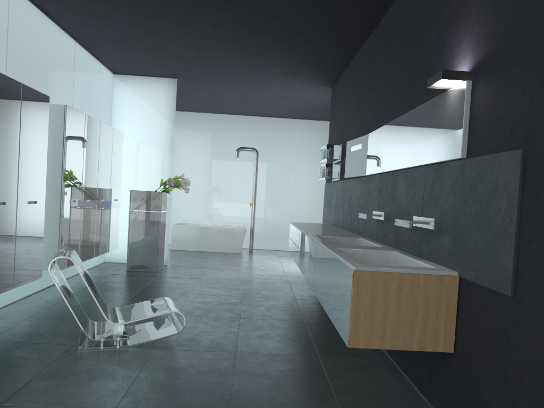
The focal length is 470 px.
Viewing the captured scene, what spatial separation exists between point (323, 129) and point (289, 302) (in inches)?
298

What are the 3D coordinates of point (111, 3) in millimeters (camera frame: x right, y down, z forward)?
(-1991, -2606, 5837)

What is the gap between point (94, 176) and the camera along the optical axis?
7.44 metres

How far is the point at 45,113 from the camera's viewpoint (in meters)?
5.63

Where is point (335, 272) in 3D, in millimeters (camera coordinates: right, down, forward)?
(516, 472, 3832)

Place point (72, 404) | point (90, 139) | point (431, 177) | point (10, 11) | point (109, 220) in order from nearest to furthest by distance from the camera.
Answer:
point (72, 404) → point (431, 177) → point (10, 11) → point (90, 139) → point (109, 220)

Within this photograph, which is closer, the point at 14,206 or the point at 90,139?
the point at 14,206

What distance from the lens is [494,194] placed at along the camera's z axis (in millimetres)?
2796

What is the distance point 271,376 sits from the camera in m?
4.00

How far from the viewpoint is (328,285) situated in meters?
4.16

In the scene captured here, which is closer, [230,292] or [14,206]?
[14,206]

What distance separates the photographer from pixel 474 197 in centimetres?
305

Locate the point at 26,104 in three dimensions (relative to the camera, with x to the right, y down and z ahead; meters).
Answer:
(-2.68, -1.19, 5.14)

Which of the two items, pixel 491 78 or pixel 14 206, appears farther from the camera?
pixel 14 206

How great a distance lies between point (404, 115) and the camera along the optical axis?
457 cm

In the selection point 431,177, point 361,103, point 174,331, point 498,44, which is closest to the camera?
point 498,44

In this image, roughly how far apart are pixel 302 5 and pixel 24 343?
4677 millimetres

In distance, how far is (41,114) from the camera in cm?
552

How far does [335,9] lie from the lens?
5.60 meters

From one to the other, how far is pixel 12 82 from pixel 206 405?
378 cm

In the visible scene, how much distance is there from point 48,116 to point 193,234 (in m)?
6.77

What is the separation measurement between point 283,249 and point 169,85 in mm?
5939

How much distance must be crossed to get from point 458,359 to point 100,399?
2.52 metres
